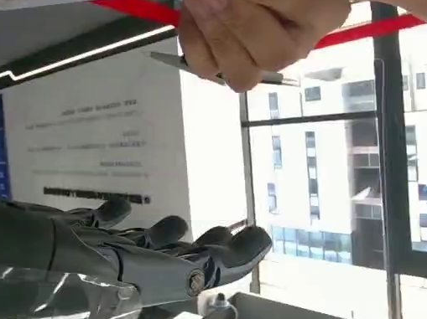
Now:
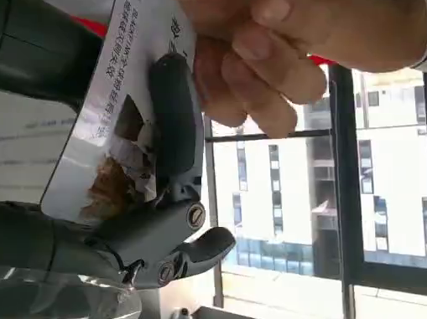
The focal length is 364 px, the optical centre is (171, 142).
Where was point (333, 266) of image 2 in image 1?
[374, 256]
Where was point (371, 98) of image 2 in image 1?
[418, 80]
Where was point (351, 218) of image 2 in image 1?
[398, 206]
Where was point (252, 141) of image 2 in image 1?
[286, 126]
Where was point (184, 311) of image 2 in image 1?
[221, 296]
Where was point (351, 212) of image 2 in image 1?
[398, 200]
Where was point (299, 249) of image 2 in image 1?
[336, 238]
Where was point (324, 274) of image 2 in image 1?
[364, 263]
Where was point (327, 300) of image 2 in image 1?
[370, 290]
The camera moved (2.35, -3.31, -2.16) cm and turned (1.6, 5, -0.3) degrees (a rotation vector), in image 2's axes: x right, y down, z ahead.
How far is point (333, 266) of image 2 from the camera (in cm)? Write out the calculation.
Same point in image 1: (374, 256)
Lens distortion: small
Corrected for the turn = (374, 256) rotated by (-1.6, -5, 0.3) degrees = (335, 263)
Disparity in y = 263 − 266 = -3 px, too small to triangulate
Depth by eye ≈ 299.9 cm
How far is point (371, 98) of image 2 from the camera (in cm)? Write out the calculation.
Same point in image 1: (418, 80)
Lens distortion: small
Corrected for the turn = (418, 80) rotated by (-1.6, -5, 0.3) degrees = (373, 95)
Disparity in y = 95 − 98 = -3 px, too small to triangulate
Depth by eye ≈ 280.4 cm
